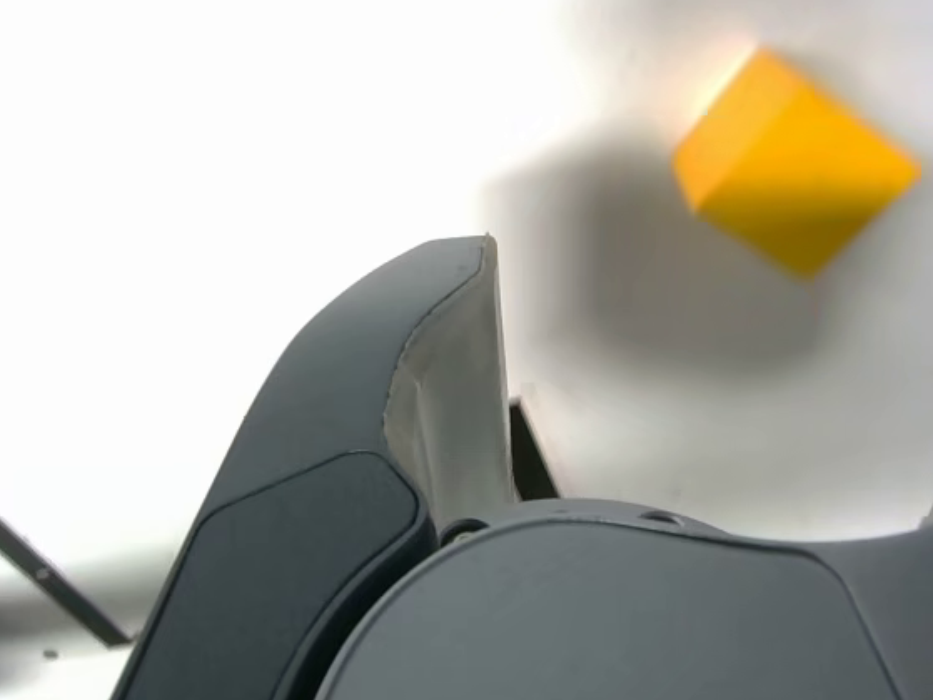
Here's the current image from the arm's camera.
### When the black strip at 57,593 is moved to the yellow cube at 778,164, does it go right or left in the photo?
Right.

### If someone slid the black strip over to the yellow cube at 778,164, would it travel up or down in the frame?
Up.

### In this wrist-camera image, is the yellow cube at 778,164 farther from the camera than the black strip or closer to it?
Closer.

